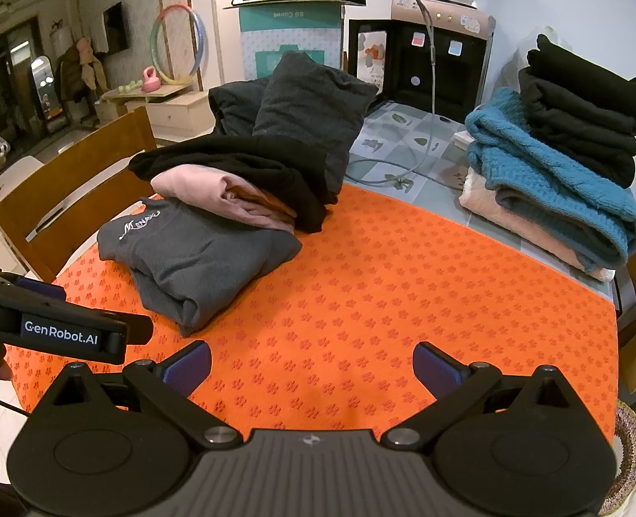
Locate a grey sweatshirt and estimate the distance from the camera (centimetres).
[198, 258], 31.4 cm
How far apart, point to point, are the surface at [425, 434] and the surface at [569, 390]?
4.9 cm.
Let me know the depth of the surface at [513, 240].
42.0 cm.
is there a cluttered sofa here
No.
